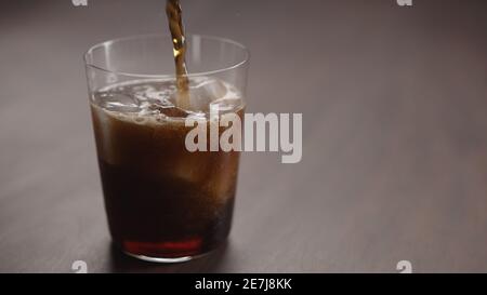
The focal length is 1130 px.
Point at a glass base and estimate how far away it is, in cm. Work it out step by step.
Location: (171, 258)
Edge pixels: (121, 251), (223, 246)
Span in the image = √((223 - 121)² + (251 - 246)²) = 102 px
Real span ≈ 5.3 cm
Depth = focal length × real span / span in the image = 1130 × 5.3 / 102 = 58.7 cm
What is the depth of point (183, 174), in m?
0.563
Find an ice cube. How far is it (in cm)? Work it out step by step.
Location: (205, 93)
Edge pixels: (173, 98), (224, 83)
Span in the image = √((224 - 173)² + (98 - 83)²) = 53 px
Real span ≈ 2.7 cm
Depth = focal length × real span / span in the image = 1130 × 2.7 / 53 = 57.6 cm
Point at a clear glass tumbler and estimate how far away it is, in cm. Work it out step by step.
Location: (156, 147)
Edge pixels: (158, 35), (169, 262)
Span in the image = √((169 - 158)² + (262 - 35)²) = 227 px
Real span ≈ 11.6 cm
Depth = focal length × real span / span in the image = 1130 × 11.6 / 227 = 57.7 cm
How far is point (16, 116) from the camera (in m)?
0.729
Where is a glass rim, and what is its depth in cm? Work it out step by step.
Location: (166, 75)
Edge pixels: (83, 55), (248, 55)
Span in the image = 248 - 83 = 165 px
Real span ≈ 8.4 cm
Depth = focal length × real span / span in the image = 1130 × 8.4 / 165 = 57.5 cm
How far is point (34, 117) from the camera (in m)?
0.729
